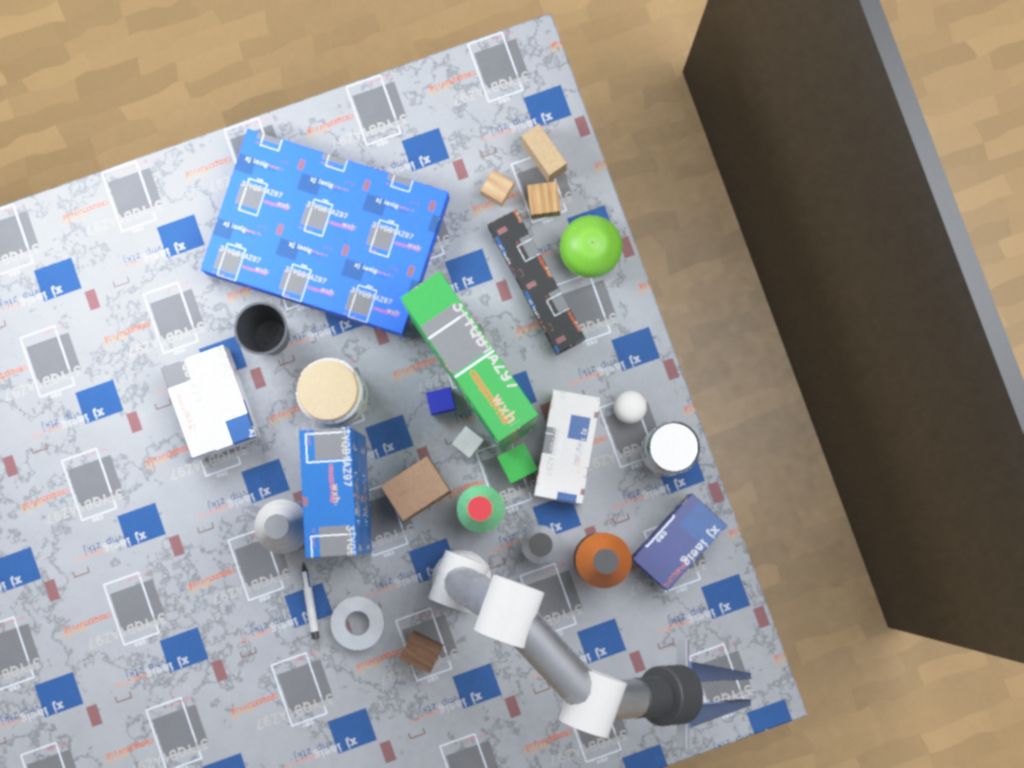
[request] What's the distance to the box at pixel [678, 541] from the camera position? Roughly is fine.
[reply] 2.4 m
[request] Quick one: depth of the bottle at pixel [281, 526]? Roughly is fine.
[reply] 2.3 m
[request] Estimate depth: pixel [223, 709]. Roughly is fine.
[reply] 2.5 m
[request] What's the camera depth reading for pixel [209, 551]? Roughly is fine.
[reply] 2.5 m
[request] Where along the depth axis is pixel [246, 168], counting from the camera? Roughly is fine.
[reply] 2.5 m
[request] Checking: how far is pixel [322, 181] from my camera right now? Roughly is fine.
[reply] 2.5 m
[request] Pixel [223, 709] to pixel [322, 181], how far? Roughly is fine.
[reply] 0.7 m
[request] Could you estimate how far pixel [344, 346] is from the camera? Roughly is fine.
[reply] 2.5 m
